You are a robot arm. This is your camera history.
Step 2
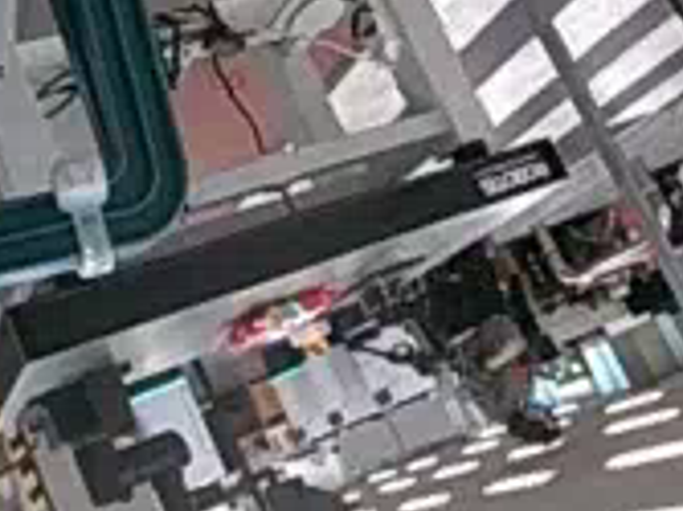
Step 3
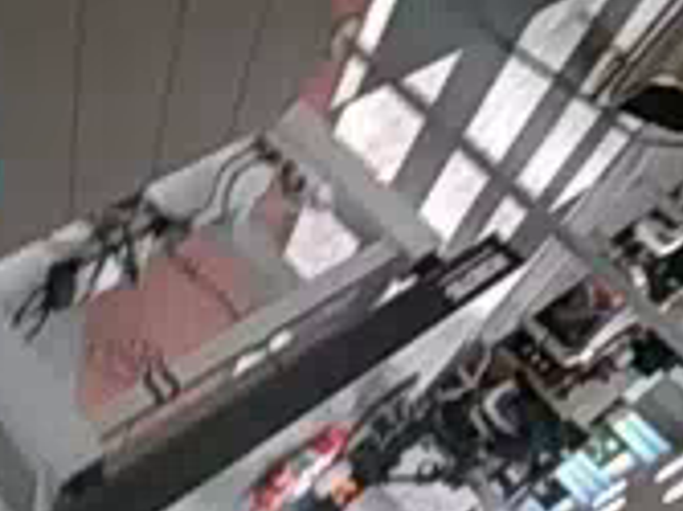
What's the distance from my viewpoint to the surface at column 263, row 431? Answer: 1.56 meters
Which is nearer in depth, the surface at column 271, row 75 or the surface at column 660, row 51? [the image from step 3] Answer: The surface at column 271, row 75
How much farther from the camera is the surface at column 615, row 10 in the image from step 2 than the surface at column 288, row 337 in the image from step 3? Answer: 2.09 meters
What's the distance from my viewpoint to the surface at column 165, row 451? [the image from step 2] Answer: 1.70 meters
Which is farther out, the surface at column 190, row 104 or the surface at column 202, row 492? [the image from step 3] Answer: The surface at column 202, row 492
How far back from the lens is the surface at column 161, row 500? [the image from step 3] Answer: 1.42 meters
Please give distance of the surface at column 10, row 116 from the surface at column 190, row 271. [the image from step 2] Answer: 0.41 meters
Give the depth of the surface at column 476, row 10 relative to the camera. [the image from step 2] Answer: 3.40 meters
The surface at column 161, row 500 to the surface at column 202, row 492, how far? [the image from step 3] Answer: 0.10 meters
